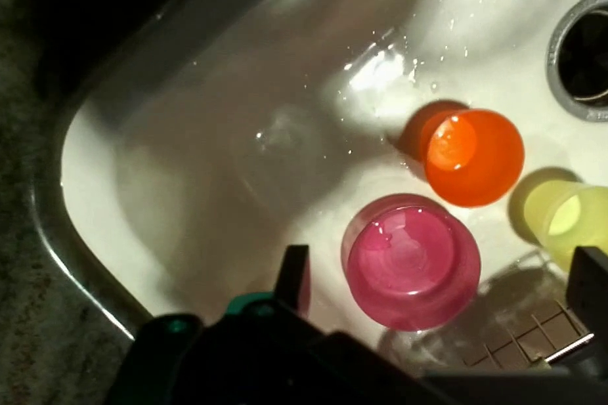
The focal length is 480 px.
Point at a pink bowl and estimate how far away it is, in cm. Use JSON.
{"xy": [412, 264], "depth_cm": 46.9}
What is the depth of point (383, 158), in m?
0.446
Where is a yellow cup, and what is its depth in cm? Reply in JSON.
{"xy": [586, 219], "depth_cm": 43.4}
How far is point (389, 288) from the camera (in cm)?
47.1
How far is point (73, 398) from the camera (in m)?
0.276
